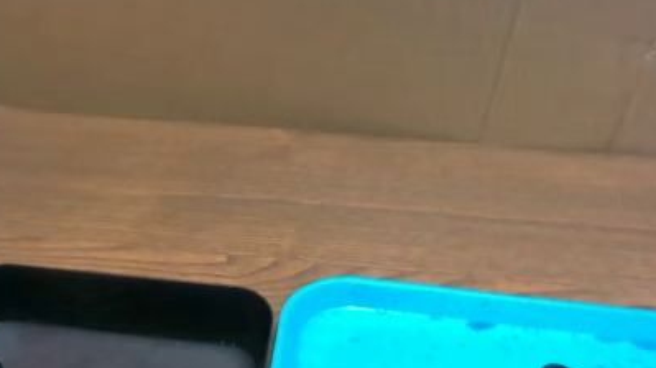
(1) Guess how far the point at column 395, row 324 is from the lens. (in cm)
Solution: 34.8 centimeters, roughly.
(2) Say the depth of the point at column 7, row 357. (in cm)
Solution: Around 28.6 centimeters.
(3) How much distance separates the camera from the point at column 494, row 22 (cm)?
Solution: It's about 56.7 centimeters away.
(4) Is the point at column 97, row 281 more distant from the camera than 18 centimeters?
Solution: yes
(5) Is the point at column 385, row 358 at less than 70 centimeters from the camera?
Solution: yes
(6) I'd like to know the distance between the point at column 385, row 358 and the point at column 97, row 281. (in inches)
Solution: Just about 6.9 inches.
